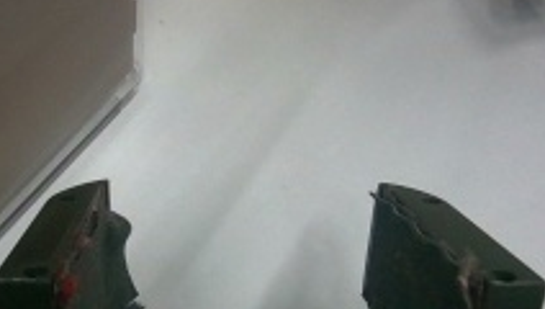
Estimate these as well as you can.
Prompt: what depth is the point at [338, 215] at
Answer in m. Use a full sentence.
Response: From the viewpoint of this photo, the point at [338, 215] is 0.140 m away.

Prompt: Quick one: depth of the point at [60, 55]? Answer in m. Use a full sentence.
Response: Seen from the camera, the point at [60, 55] lies at a depth of 0.114 m.

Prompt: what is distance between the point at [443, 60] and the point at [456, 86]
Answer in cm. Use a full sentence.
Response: Measured in 3D, the distance from the point at [443, 60] to the point at [456, 86] is 1.1 cm.

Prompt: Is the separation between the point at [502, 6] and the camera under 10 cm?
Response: no

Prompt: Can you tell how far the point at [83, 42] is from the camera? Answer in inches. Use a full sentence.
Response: The z-distance from the camera to the point at [83, 42] is 4.8 in.

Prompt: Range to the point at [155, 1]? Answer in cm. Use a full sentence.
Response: Relative to the camera, the point at [155, 1] sits at a depth of 17.9 cm.

